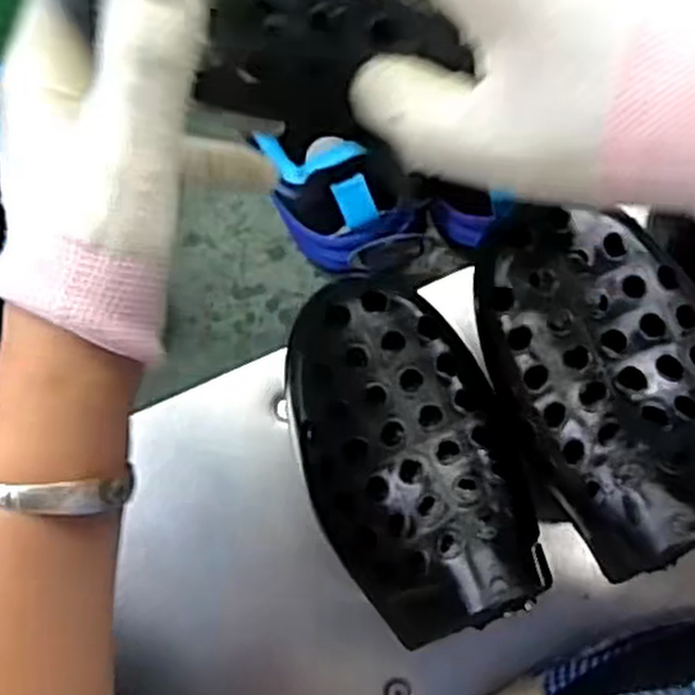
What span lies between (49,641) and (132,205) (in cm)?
15.2

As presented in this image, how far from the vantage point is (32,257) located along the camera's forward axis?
26.2 cm

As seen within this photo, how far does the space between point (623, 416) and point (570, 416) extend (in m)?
0.02

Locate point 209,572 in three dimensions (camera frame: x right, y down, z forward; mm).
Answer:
(-81, 135, 496)

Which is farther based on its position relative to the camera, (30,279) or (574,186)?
(30,279)

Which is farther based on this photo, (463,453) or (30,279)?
(463,453)

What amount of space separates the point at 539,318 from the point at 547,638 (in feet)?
0.75

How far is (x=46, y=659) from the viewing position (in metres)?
0.29

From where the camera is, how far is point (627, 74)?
0.20m

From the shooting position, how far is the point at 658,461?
0.28 metres

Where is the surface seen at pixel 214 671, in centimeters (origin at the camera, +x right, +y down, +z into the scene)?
(-7.8, 19.3, 48.9)

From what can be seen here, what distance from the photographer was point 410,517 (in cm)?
31.7

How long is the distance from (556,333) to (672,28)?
125 millimetres

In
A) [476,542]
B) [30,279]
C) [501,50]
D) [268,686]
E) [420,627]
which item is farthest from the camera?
[268,686]

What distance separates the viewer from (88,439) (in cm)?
27.6

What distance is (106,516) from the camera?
30.4 cm

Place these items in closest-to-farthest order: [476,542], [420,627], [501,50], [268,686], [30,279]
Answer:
[501,50]
[30,279]
[476,542]
[420,627]
[268,686]

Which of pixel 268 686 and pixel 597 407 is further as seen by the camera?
pixel 268 686

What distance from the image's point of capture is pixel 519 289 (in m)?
0.32

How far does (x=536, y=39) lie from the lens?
0.21 metres

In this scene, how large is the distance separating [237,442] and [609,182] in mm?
328

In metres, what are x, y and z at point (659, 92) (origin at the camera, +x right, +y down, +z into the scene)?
(0.073, -0.058, 0.202)

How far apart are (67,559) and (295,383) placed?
11.0 centimetres
